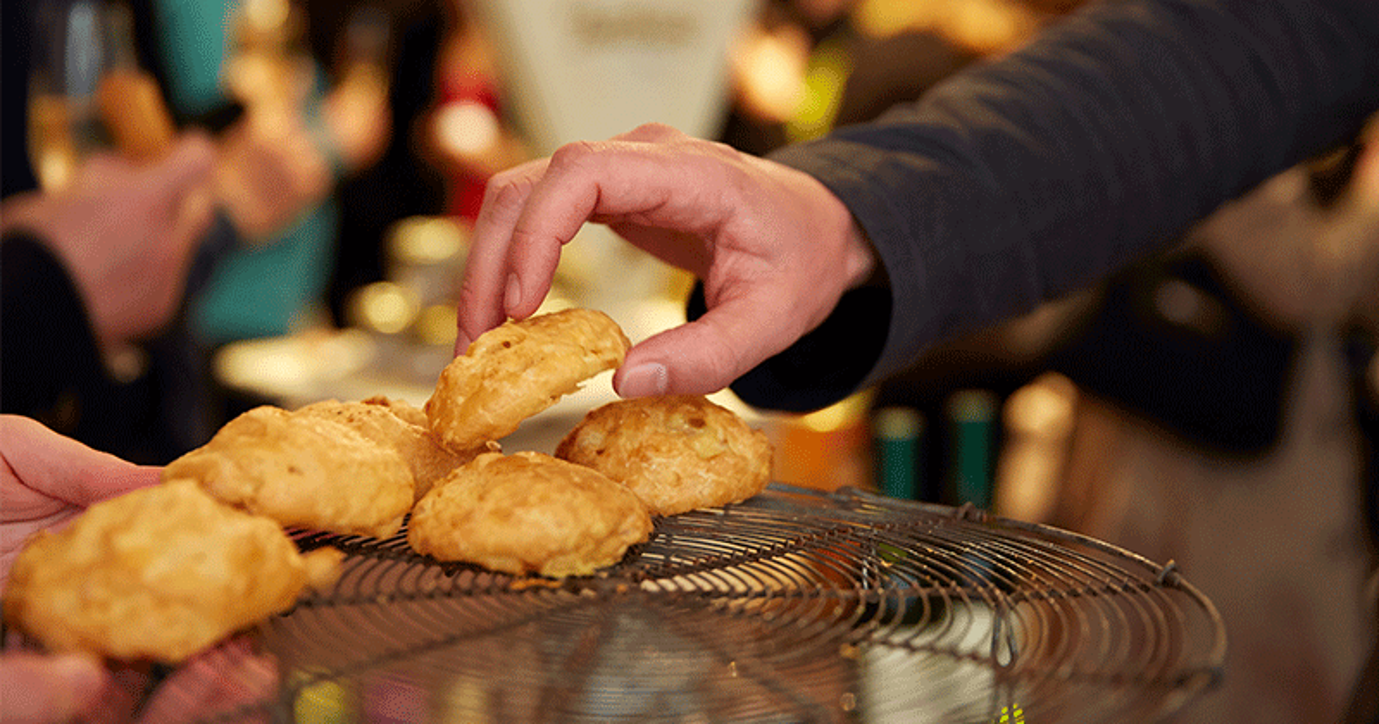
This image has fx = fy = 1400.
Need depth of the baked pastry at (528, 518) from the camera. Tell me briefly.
The baked pastry at (528, 518) sits 35.9 cm from the camera.
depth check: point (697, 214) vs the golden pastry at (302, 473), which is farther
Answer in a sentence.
Measured from the camera, the farther of point (697, 214) and the golden pastry at (302, 473) is point (697, 214).
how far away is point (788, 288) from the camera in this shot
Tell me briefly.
The distance between the lens and point (788, 288) is 42.9 cm.
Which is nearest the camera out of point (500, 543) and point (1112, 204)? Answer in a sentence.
Between point (500, 543) and point (1112, 204), the one more in the foreground is point (500, 543).
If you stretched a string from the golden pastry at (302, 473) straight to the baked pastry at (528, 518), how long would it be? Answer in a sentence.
A straight line from the golden pastry at (302, 473) to the baked pastry at (528, 518) would be 5.9 cm long.
